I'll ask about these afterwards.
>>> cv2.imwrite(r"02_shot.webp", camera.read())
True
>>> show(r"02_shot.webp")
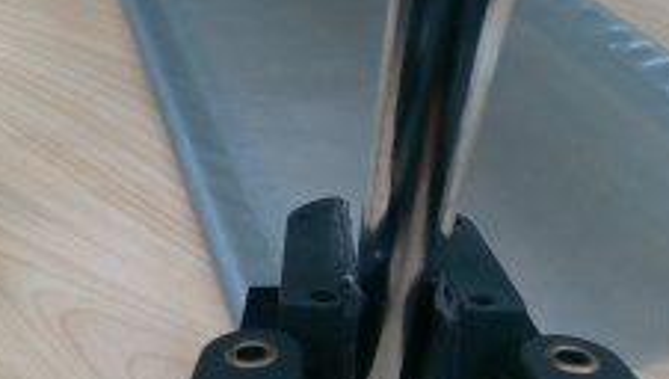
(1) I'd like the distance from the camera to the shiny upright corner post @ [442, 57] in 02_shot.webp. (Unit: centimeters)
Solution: 6.5 centimeters
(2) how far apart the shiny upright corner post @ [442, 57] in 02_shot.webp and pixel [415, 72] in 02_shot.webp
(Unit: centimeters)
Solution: 0.3 centimeters
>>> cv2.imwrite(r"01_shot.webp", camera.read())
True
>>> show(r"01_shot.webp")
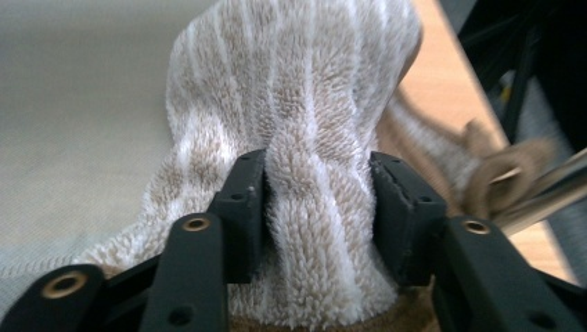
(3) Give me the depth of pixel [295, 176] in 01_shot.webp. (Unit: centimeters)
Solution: 8.7 centimeters
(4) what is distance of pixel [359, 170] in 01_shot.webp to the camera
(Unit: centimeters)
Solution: 9.2 centimeters
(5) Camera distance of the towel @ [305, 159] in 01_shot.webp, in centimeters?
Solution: 8.7 centimeters
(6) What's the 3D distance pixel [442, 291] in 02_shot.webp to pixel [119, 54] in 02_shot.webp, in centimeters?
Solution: 28.9 centimeters
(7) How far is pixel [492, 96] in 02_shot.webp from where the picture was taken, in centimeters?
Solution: 32.6 centimeters
